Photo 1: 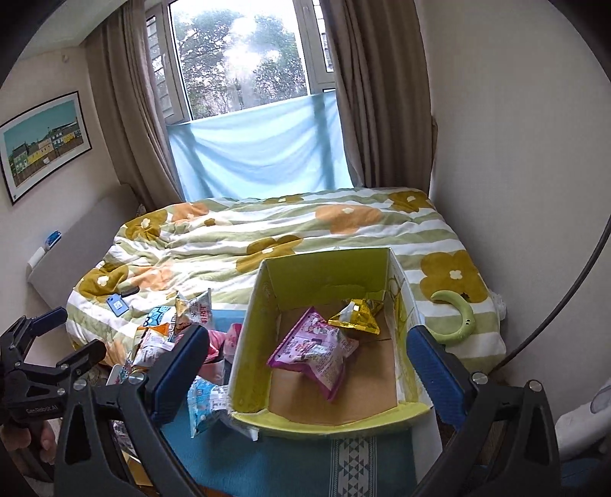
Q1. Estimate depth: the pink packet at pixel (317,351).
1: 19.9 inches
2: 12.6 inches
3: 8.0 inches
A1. 2: 12.6 inches

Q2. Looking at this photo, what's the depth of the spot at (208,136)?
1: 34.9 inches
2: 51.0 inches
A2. 2: 51.0 inches

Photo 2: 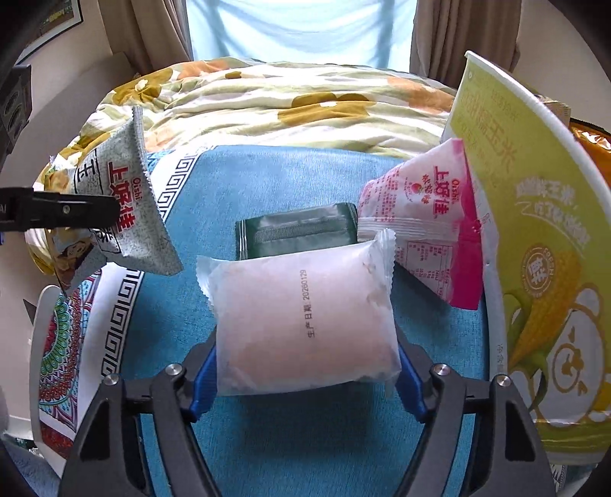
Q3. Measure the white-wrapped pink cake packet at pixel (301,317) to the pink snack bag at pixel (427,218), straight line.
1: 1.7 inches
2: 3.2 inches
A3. 2: 3.2 inches

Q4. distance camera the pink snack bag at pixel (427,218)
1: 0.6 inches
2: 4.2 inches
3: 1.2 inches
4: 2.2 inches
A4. 2: 4.2 inches

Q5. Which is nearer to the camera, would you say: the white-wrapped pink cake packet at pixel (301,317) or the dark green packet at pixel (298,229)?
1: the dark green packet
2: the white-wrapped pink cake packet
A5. 2: the white-wrapped pink cake packet

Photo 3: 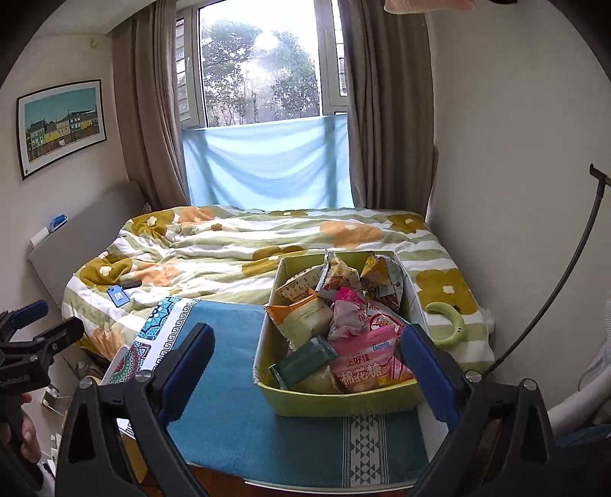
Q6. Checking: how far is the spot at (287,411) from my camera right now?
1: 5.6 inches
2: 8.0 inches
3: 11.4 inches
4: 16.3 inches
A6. 3: 11.4 inches

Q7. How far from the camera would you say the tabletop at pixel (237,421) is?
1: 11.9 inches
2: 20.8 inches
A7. 1: 11.9 inches

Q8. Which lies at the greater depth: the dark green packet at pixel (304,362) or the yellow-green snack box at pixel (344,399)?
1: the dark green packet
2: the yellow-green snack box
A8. 1: the dark green packet

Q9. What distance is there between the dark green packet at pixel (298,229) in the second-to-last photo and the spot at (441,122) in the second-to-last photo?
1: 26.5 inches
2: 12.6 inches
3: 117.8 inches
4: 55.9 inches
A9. 1: 26.5 inches

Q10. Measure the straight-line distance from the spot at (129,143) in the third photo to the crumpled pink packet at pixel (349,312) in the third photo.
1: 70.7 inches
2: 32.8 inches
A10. 1: 70.7 inches

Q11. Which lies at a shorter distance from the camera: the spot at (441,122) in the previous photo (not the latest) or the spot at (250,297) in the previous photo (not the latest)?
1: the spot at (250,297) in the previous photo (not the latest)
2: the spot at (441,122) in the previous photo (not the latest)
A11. 1: the spot at (250,297) in the previous photo (not the latest)

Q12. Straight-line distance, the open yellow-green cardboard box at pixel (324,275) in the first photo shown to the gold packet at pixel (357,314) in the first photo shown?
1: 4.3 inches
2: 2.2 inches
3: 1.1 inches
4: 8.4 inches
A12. 1: 4.3 inches

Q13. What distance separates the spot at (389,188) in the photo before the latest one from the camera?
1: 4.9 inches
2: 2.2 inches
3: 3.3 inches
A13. 1: 4.9 inches

